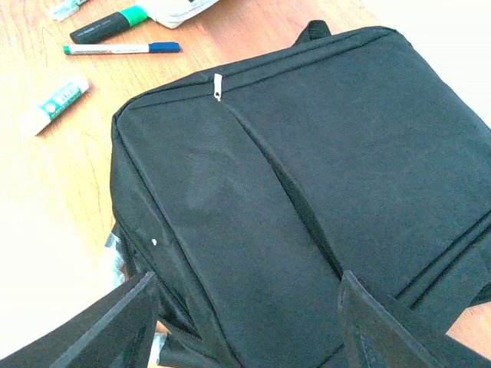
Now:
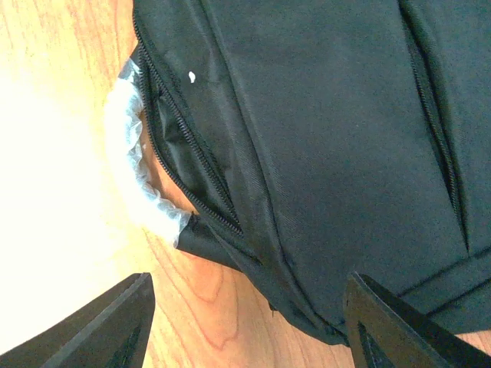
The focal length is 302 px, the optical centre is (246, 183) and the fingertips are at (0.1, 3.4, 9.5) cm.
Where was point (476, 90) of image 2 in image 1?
[334, 210]
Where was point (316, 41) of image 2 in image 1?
[227, 204]
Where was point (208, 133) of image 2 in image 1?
[169, 275]
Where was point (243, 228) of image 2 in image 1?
[202, 337]
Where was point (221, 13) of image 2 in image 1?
[165, 202]
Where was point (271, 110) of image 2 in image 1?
[206, 255]
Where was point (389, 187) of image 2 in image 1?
[295, 284]
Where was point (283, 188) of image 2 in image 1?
[223, 303]
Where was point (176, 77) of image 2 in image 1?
[144, 242]
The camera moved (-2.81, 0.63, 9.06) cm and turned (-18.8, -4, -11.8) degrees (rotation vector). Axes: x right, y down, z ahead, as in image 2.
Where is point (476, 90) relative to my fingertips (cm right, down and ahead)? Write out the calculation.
Same point in image 1: (334, 210)
Lens distortion: small
With the camera's turn undone = (334, 210) rotated by (18.8, 4, 11.8) degrees = (362, 130)
Shift in x = 362 - 476 = -114 px
Pixels from centre = 362 - 246 = 116 px
Depth = (focal length * move right - pixels from centre * move ahead) / shift = (302 * (-2.81) - 116 * 9.06) / (-114) = (-848.62 - 1050.96) / (-114) = -1899.58 / (-114) = 16.7 cm
Right of the camera ~ 12.9 cm
Down from the camera ~ -5.2 cm
From the fingertips = (right, down, depth) - fingertips = (12.9, -5.2, 16.7) - (0.1, 3.4, 9.5) = (12.8, -8.6, 7.2) cm
Between the fingers? no
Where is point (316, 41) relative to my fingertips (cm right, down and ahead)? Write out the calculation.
Same point in image 1: (227, 204)
Lens distortion: small
With the camera's turn undone = (227, 204) rotated by (18.8, 4, 11.8) degrees = (254, 102)
Shift in x = 254 - 316 = -62 px
Pixels from centre = 254 - 246 = 8 px
Depth = (focal length * move right - pixels from centre * move ahead) / shift = (302 * (-2.81) - 8 * 9.06) / (-62) = (-848.62 - 72.48) / (-62) = -921.1 / (-62) = 14.9 cm
Right of the camera = (x - centre x) * depth / focal length = (316 - 246) * 14.9 / 302 = 3.5 cm
Down from the camera = (y - centre y) * depth / focal length = (41 - 183) * 14.9 / 302 = -7.0 cm
From the fingertips = (right, down, depth) - fingertips = (3.5, -7.0, 14.9) - (0.1, 3.4, 9.5) = (3.4, -10.4, 5.4) cm
Between the fingers? no
